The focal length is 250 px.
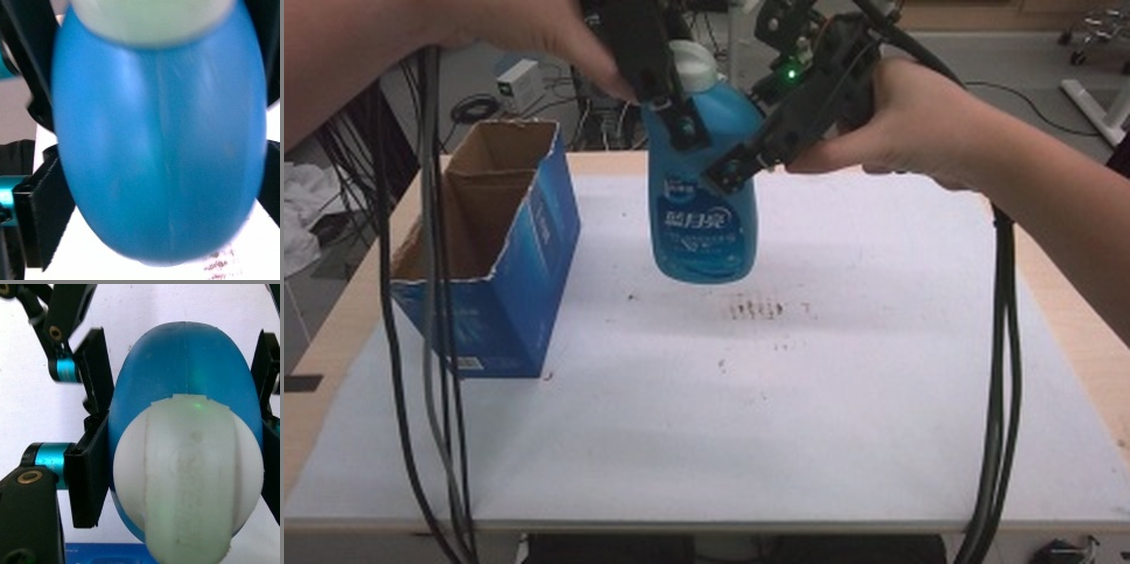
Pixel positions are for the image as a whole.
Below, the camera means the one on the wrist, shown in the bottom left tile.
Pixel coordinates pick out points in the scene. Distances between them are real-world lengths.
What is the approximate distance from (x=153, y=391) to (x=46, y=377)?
0.36 metres

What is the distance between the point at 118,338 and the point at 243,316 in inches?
7.51

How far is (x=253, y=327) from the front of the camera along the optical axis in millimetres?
365

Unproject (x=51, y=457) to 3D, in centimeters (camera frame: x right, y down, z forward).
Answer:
(-2.8, 1.1, 8.2)

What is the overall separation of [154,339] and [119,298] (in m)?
0.34

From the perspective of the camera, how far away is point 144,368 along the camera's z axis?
0.09 m

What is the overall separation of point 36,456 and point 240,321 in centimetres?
37.6

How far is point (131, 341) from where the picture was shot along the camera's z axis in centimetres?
38.7

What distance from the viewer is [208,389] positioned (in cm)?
7.6

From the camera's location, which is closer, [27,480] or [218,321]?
[27,480]

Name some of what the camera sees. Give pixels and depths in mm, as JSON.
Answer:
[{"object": "white cap", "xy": [188, 477], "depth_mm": 57}]

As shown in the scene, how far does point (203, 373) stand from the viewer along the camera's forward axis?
78 mm

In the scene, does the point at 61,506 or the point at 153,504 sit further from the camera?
the point at 61,506

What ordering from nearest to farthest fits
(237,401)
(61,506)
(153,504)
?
(153,504), (237,401), (61,506)

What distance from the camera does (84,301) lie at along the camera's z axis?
8.5 centimetres

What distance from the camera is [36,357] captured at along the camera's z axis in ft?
1.33

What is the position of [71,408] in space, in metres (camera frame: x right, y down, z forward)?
(-0.104, -0.024, 0.399)

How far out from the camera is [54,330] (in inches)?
3.58
